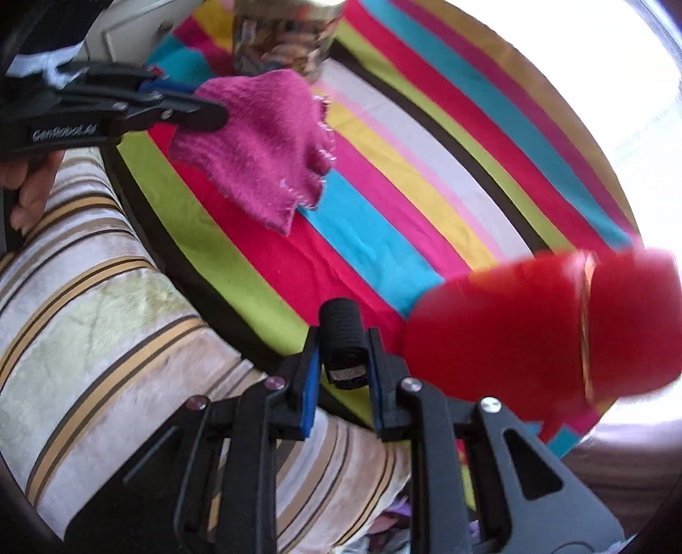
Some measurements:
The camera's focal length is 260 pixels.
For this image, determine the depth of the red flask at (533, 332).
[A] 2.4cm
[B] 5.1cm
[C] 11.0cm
[C]
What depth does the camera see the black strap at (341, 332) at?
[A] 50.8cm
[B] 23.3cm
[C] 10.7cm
[C]
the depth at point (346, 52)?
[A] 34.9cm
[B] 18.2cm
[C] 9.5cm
[A]
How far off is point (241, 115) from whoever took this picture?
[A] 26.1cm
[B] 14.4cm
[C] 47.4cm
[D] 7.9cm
[B]
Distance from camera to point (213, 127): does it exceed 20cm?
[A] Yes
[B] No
[B]
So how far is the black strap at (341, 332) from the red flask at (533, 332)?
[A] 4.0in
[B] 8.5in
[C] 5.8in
[A]
